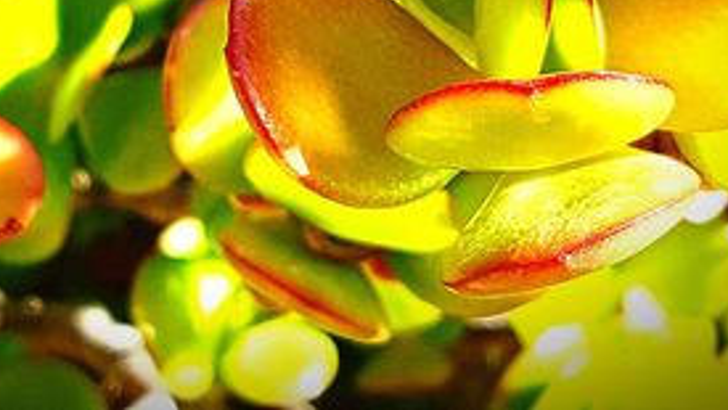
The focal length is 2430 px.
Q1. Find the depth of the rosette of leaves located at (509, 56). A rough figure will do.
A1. around 31 centimetres

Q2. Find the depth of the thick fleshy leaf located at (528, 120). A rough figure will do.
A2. around 30 centimetres

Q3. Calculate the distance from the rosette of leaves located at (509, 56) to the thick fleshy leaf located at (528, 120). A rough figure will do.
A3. around 1 centimetre

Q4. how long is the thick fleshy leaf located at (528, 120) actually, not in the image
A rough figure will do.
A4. around 4 centimetres

